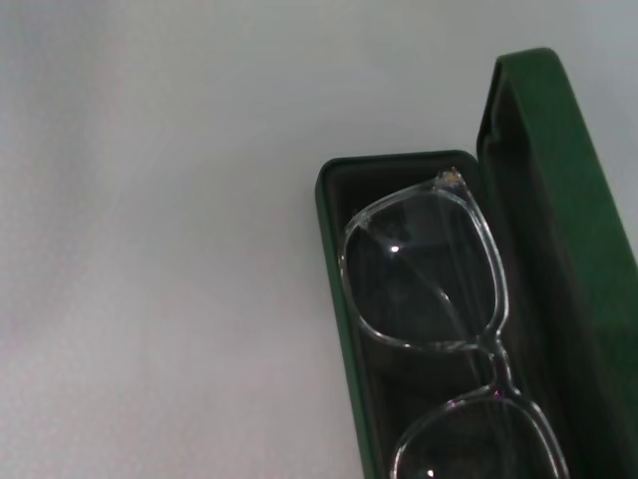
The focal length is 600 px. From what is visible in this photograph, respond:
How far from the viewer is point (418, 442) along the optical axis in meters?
0.201

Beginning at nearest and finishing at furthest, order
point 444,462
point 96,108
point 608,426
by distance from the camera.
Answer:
point 608,426 < point 444,462 < point 96,108

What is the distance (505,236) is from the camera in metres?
0.213

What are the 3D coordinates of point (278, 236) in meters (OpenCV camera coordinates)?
(-0.018, -0.002, 0.231)

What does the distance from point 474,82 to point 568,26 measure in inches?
2.51

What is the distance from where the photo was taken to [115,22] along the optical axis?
0.253m

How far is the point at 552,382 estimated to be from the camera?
18.9 centimetres

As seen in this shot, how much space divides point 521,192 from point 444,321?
0.054 m

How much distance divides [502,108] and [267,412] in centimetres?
12.7

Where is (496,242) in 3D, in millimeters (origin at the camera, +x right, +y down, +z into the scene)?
(61, 1, 216)

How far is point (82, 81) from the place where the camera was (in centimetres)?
24.0

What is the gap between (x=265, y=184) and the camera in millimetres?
238

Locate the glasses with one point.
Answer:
(424, 269)

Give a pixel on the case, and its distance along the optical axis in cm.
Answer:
[543, 150], 17.1 cm

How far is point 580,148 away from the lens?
0.170 metres

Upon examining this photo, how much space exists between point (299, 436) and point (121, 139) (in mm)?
130

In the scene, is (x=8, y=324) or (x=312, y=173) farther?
(x=312, y=173)

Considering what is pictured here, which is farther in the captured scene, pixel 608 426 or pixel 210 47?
pixel 210 47

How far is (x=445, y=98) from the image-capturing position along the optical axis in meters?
0.267
